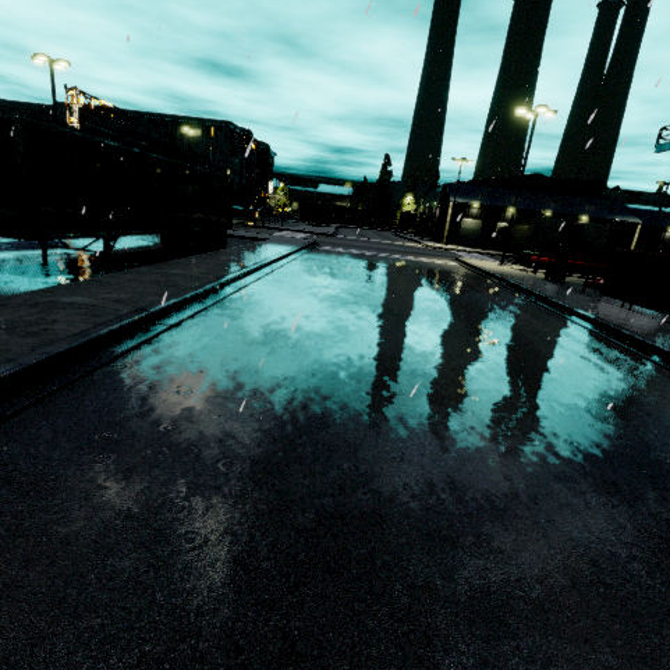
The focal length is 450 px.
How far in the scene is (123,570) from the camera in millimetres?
2910

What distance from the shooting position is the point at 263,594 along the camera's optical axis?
2843 mm

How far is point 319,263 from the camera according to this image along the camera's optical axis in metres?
23.1

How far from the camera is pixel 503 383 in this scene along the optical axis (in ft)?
25.3

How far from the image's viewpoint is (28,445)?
168 inches

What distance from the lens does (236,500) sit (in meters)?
3.78

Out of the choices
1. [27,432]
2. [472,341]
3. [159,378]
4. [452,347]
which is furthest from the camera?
[472,341]

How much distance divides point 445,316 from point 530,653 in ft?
35.9

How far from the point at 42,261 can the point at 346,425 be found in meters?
15.1

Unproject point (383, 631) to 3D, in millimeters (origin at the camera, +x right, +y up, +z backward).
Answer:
(306, -1882, -2660)

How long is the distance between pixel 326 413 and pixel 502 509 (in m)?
2.45

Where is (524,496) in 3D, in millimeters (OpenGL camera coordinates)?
(1896, -1632, -4340)

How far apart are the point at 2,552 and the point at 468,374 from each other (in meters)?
6.99

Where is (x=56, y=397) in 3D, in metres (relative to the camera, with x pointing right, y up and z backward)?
(-3.37, -0.78, -5.33)

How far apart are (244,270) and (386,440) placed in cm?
1151

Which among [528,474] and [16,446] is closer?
[16,446]

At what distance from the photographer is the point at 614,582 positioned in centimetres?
330

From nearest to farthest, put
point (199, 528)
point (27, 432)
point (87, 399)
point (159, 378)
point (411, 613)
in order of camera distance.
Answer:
point (411, 613), point (199, 528), point (27, 432), point (87, 399), point (159, 378)

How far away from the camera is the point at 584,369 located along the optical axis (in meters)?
9.19

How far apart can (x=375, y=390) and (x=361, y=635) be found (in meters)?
4.25

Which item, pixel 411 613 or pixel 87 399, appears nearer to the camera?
pixel 411 613

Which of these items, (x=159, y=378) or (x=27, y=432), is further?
(x=159, y=378)

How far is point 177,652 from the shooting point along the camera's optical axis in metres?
2.38
